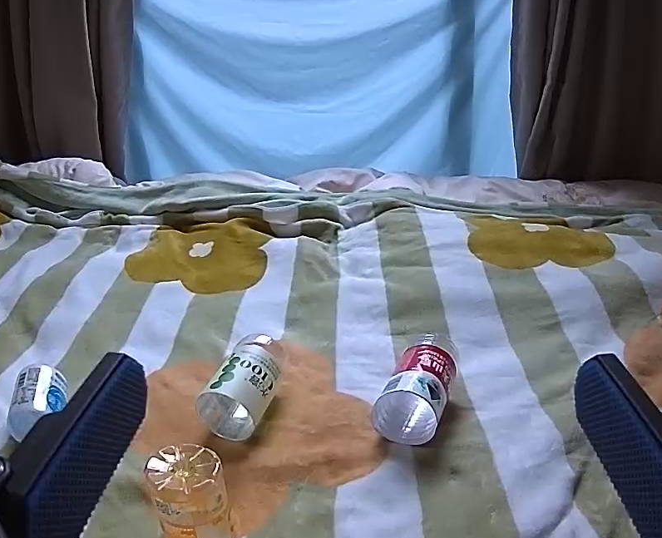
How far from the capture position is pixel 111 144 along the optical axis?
1243 mm

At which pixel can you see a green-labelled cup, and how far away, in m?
[243, 387], 0.476 m

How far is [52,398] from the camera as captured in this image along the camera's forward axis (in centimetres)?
45.2

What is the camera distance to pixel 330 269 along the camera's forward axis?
78.4 cm

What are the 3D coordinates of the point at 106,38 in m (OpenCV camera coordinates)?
(-0.573, -0.561, 1.102)

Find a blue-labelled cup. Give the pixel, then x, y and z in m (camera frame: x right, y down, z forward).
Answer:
[37,399], at (-0.289, 0.135, 0.435)

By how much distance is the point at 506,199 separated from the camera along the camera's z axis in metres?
1.03

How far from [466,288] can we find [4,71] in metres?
1.27

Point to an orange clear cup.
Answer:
(191, 503)

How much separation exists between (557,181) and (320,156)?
624 mm

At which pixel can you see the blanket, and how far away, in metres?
(441, 520), 0.368 metres

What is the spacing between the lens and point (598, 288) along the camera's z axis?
0.63 metres

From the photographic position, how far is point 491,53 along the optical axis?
1.23 m

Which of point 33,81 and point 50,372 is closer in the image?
point 50,372

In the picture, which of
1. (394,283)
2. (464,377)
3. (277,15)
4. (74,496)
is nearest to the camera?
(74,496)

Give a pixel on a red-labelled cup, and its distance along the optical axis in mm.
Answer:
[417, 391], 442 mm

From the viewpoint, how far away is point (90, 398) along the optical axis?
95mm

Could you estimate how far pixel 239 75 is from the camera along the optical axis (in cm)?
128.2

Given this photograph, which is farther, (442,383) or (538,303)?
(538,303)

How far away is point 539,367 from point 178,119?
1154 millimetres

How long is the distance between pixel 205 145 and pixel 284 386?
97.9 cm

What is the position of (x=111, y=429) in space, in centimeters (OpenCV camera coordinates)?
(-4.7, 3.5, 9.8)
